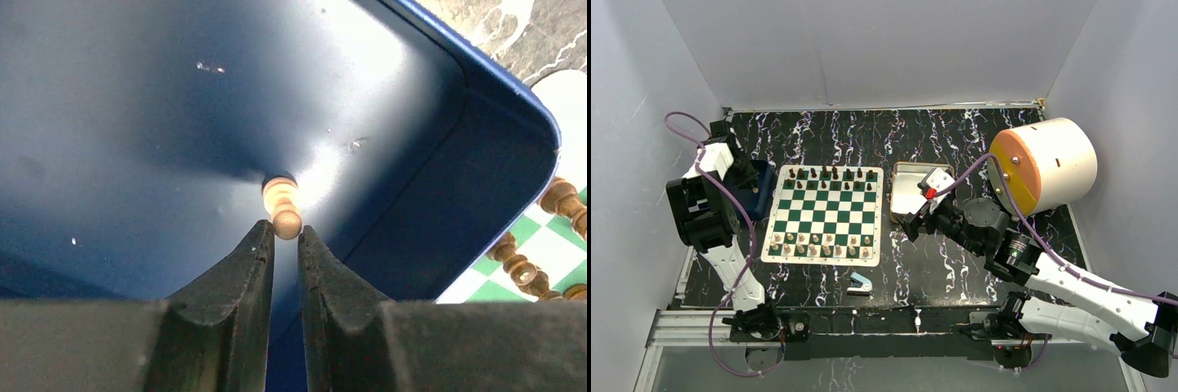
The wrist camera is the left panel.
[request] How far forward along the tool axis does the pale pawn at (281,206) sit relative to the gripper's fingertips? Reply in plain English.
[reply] In the pointing direction, the distance still to close between the jaws and the pale pawn at (281,206) is 0.8 centimeters.
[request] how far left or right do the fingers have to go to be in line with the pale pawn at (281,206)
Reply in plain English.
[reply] The arm's lateral step to align the jaws with the pale pawn at (281,206) is 0.1 centimeters to the left.
